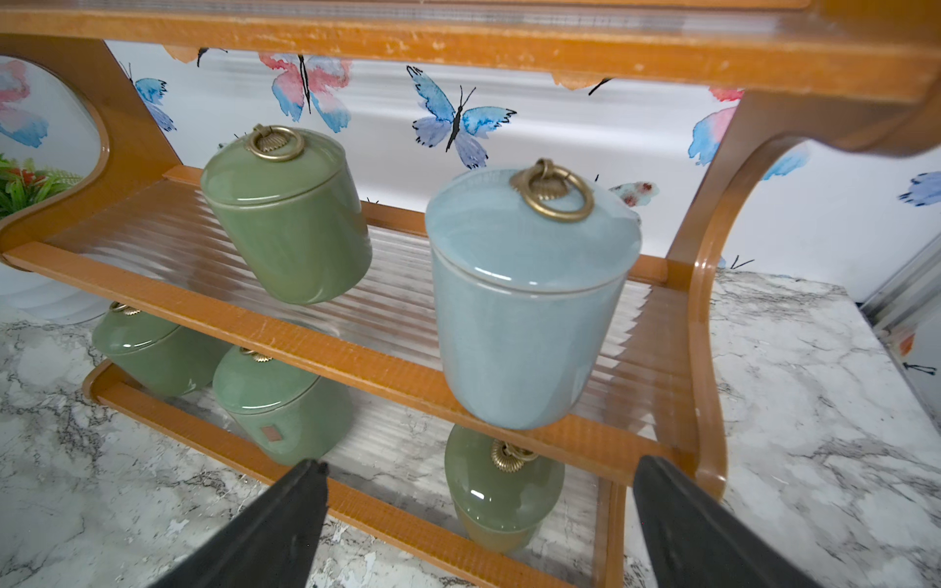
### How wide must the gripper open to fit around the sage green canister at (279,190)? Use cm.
roughly 7.1 cm

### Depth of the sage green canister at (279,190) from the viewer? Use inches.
roughly 6.3 in

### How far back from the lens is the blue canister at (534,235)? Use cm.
roughly 10.6 cm

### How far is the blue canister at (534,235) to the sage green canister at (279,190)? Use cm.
roughly 12.9 cm

